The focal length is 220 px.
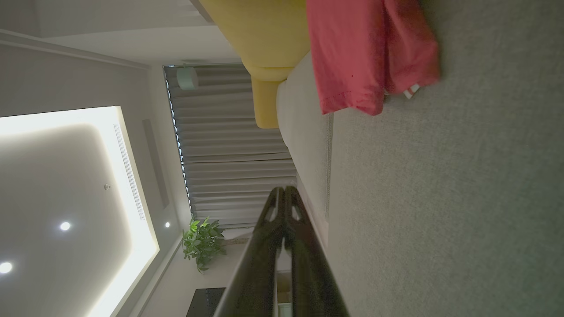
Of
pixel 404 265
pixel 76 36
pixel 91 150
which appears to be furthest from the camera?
pixel 91 150

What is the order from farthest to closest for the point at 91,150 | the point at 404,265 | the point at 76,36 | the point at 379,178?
the point at 91,150
the point at 76,36
the point at 379,178
the point at 404,265

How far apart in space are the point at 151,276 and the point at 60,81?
2639 millimetres

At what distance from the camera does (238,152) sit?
3.80 metres

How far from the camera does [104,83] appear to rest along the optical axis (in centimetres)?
241.9

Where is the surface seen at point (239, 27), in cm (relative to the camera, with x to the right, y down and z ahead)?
(-12.2, -42.9, 61.9)

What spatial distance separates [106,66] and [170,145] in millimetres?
1432

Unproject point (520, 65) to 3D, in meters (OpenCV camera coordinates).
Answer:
(0.104, -0.048, 0.088)

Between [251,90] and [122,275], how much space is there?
3.13 meters

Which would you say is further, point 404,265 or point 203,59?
point 203,59

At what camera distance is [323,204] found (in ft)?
2.10

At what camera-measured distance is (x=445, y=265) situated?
0.14 m

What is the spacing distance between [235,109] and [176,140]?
1133 millimetres

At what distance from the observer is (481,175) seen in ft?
0.36

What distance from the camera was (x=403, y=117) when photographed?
168 mm

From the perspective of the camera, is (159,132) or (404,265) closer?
(404,265)

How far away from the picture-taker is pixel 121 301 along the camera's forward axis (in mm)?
2311

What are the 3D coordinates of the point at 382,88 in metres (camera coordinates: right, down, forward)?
(0.073, -0.064, 0.157)

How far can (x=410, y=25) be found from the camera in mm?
129

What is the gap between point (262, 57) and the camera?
3.549ft

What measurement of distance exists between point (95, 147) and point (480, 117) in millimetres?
3316

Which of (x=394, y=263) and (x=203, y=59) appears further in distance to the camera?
(x=203, y=59)

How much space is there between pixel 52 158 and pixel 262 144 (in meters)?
2.60
